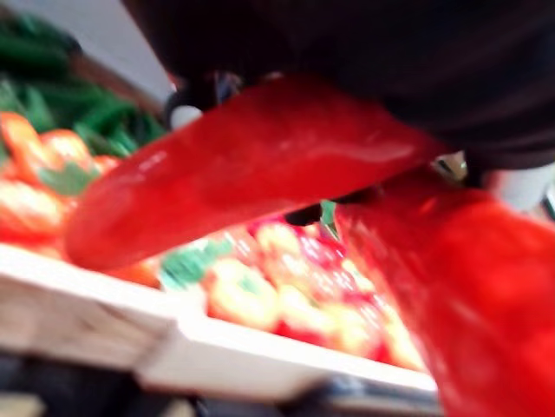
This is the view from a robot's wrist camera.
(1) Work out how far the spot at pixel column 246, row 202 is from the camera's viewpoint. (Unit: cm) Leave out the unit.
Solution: 7.0
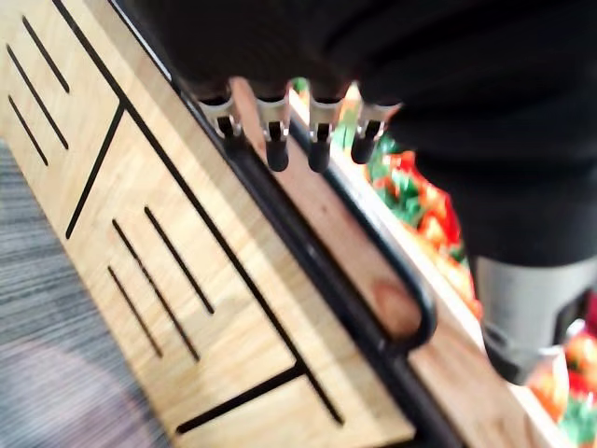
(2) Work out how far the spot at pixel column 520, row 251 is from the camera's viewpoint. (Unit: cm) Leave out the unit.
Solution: 6.4
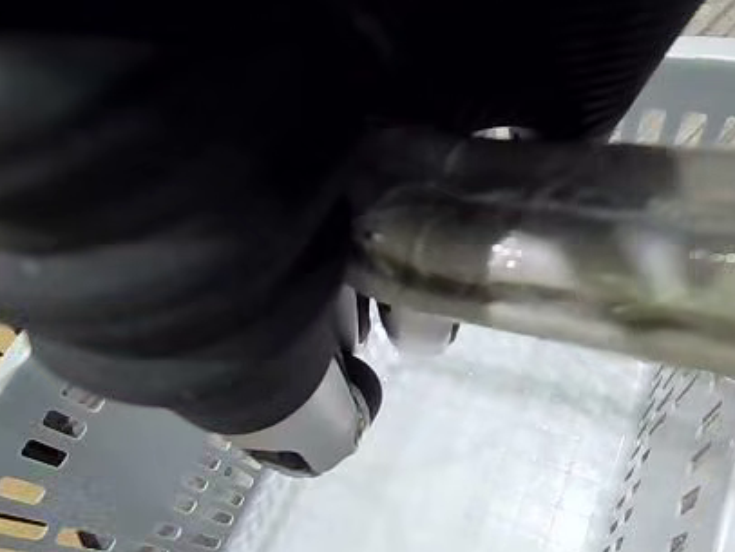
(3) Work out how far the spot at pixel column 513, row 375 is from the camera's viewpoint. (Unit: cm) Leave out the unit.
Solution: 33.7
